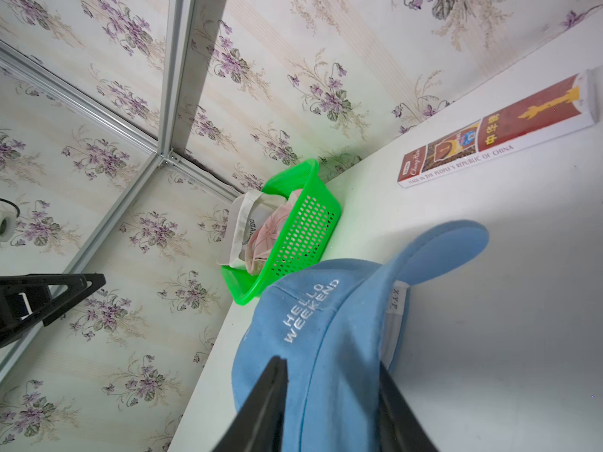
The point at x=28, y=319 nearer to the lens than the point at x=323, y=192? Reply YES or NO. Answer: YES
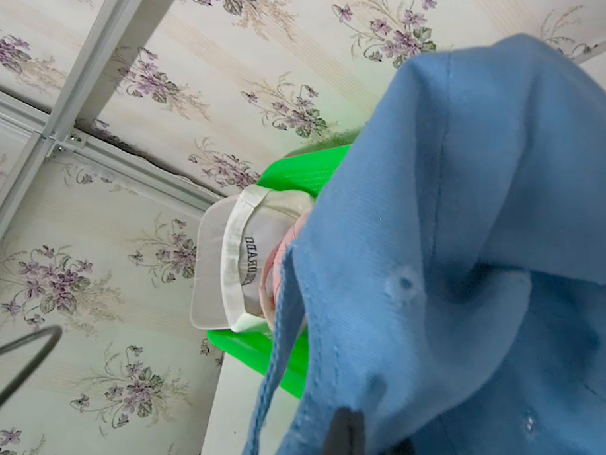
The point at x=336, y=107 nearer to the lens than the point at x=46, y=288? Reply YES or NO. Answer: YES
